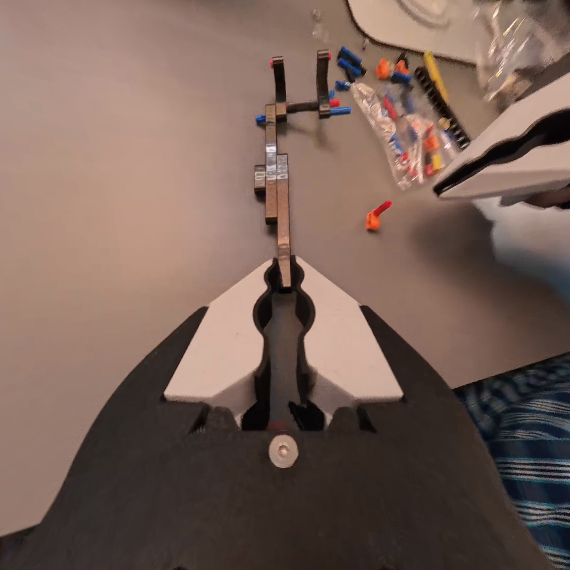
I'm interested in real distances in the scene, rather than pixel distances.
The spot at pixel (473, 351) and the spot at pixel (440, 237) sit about 3.9 inches from each other.
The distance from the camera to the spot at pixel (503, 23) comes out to 11.1 inches.
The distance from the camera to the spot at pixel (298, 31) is 9.0 inches.
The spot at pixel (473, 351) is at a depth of 7.6 inches.
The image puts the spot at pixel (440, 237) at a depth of 8.4 inches.
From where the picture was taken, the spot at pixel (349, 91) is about 9.0 inches away.
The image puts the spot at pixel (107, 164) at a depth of 5.9 inches.
